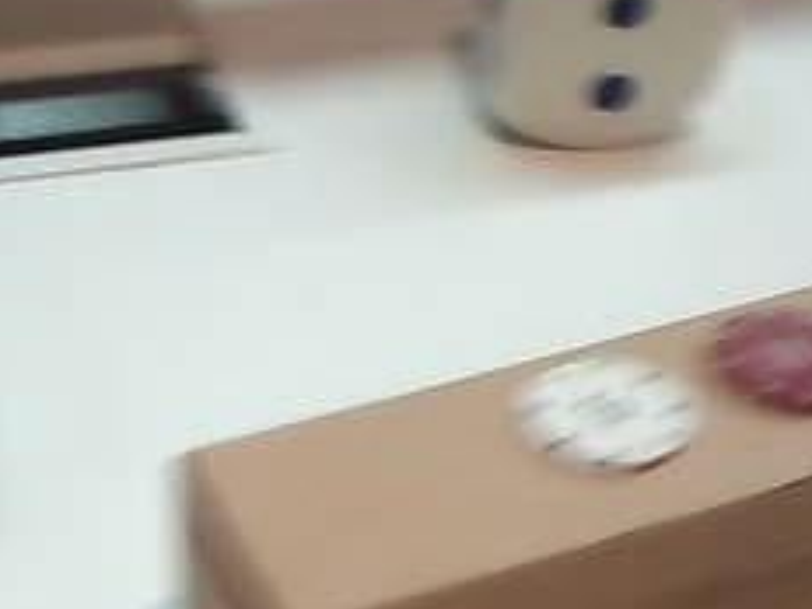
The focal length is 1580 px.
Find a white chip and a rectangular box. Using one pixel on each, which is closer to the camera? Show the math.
White chip: at (600, 411), depth ≈ 37.1 cm
Rectangular box: at (428, 603), depth ≈ 33.3 cm
Compare the depths: 33.3 < 37.1
Answer: rectangular box
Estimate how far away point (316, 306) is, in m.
0.518
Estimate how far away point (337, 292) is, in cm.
52.3
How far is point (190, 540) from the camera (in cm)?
36.6
